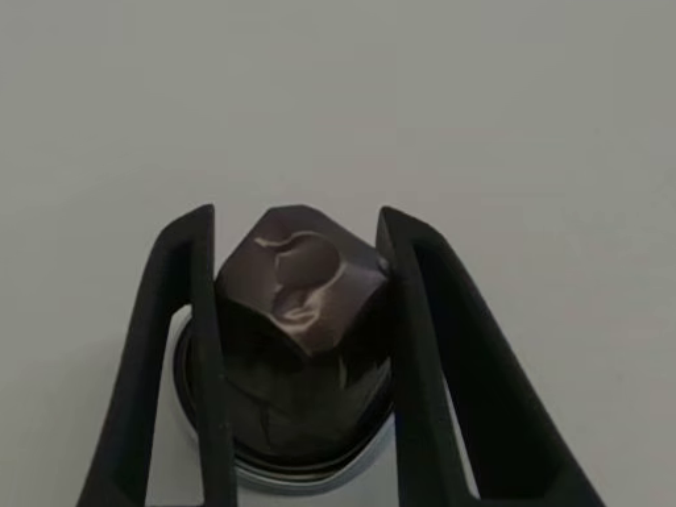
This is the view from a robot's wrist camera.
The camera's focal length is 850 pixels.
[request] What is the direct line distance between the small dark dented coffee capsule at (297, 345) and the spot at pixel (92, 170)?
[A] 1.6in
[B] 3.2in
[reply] B
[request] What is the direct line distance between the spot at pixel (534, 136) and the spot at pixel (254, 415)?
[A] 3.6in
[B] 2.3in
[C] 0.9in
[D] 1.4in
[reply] A
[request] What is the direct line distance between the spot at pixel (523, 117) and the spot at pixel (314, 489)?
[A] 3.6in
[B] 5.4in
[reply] A
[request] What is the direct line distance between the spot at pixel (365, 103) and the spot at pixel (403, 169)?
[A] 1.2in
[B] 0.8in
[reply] B
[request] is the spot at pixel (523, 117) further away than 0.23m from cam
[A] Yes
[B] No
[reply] B
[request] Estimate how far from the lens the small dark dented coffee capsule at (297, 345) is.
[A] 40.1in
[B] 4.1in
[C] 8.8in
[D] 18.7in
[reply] B
